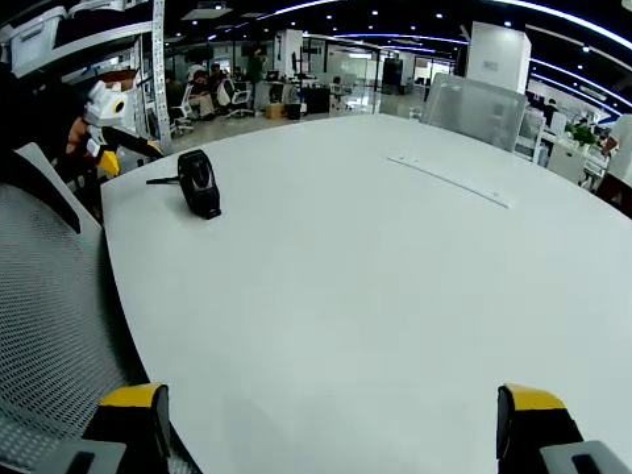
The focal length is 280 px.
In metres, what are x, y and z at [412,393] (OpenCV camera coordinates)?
(0.074, 0.118, 0.180)

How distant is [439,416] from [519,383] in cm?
8.9

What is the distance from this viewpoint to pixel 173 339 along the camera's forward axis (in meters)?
0.217

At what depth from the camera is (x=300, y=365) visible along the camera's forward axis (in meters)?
0.203

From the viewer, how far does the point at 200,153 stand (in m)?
0.385

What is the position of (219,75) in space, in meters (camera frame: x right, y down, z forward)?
(-1.865, -3.133, 4.512)

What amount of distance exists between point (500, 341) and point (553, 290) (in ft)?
0.492

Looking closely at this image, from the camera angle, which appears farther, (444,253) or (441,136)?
(441,136)

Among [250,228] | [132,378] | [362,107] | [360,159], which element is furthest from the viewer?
[362,107]

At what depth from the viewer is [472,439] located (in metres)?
0.140

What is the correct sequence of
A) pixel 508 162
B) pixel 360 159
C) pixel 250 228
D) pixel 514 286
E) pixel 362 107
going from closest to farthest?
1. pixel 514 286
2. pixel 250 228
3. pixel 360 159
4. pixel 508 162
5. pixel 362 107

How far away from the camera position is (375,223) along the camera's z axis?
1.250ft

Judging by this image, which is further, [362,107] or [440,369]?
[362,107]

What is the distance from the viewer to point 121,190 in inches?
19.86

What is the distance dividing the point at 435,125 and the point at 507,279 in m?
1.041

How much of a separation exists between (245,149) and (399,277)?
0.535 metres

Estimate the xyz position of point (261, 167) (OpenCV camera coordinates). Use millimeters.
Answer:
(-112, -143, 555)

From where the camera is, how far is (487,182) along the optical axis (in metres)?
0.558

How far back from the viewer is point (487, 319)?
9.28 inches

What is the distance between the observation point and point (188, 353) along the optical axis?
20.6 centimetres

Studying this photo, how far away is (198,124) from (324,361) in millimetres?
5124

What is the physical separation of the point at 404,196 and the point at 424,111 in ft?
3.118

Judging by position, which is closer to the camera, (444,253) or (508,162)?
(444,253)
